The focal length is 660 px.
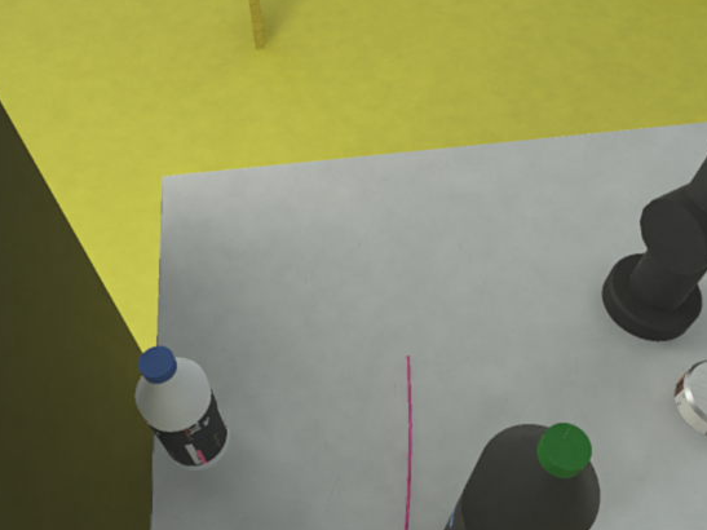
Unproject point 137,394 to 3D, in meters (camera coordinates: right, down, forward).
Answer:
(-0.196, 0.118, 0.603)

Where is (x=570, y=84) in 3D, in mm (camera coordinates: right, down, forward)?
(761, -632, 2282)

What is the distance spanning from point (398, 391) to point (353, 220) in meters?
0.255

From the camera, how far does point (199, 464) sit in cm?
69.4

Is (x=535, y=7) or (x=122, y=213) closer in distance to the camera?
(x=122, y=213)

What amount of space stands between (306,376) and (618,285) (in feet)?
1.292

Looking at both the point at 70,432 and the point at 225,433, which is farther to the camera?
the point at 70,432

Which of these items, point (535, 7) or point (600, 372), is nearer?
point (600, 372)

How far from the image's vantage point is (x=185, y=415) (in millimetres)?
597

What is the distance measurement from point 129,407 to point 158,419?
69.5 cm

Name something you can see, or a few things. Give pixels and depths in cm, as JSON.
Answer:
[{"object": "bottle", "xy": [181, 409], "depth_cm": 59.2}]

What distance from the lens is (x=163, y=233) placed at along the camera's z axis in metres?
0.886

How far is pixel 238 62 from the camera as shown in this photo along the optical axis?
2.338m

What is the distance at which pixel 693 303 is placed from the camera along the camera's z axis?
786 millimetres

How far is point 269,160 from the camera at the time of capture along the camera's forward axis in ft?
6.790

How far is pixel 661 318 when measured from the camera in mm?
773

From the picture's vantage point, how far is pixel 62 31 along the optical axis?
2431 millimetres

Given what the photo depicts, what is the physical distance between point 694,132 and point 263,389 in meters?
0.756
